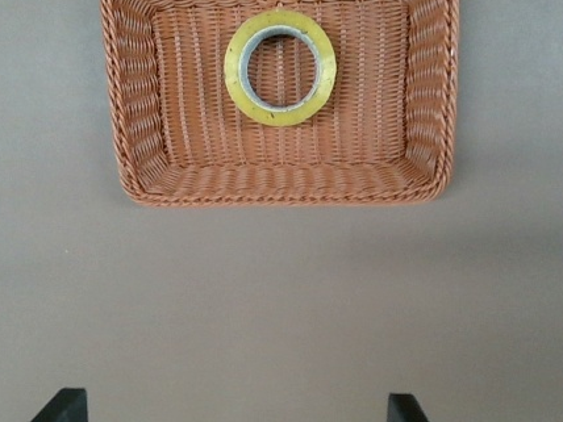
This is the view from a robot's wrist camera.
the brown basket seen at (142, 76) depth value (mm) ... 551
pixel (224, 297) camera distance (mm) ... 626
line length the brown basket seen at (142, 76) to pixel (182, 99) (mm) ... 49
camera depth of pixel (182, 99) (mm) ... 575
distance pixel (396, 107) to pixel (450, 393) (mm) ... 364
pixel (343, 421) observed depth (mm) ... 655
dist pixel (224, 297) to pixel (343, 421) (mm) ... 227
